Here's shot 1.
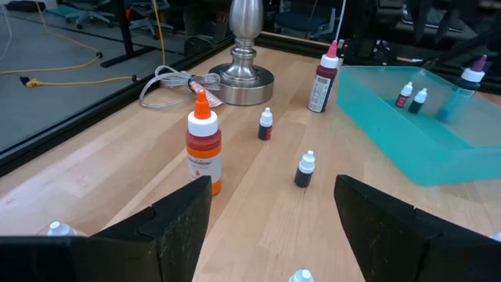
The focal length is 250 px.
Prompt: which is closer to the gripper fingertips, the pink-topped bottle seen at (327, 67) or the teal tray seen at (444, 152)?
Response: the teal tray

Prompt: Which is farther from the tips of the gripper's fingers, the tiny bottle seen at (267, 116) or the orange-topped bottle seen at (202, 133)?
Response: the tiny bottle

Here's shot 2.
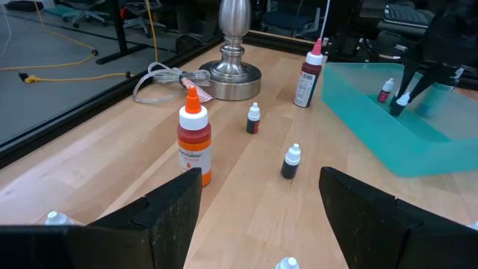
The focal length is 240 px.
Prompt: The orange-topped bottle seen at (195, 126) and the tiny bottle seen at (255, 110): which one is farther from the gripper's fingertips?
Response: the tiny bottle

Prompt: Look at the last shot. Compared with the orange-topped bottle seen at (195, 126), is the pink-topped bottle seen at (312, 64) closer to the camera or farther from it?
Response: farther

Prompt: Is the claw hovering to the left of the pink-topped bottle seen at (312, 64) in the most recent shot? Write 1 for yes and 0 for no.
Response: 1

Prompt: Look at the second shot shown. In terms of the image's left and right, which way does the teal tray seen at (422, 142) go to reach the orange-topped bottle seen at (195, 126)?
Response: left

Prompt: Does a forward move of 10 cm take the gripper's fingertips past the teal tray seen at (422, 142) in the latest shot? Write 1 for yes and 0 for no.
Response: 0

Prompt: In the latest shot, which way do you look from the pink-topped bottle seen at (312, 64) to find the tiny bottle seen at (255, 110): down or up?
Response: down

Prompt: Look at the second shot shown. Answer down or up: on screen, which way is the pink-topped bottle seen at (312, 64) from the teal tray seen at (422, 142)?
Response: up

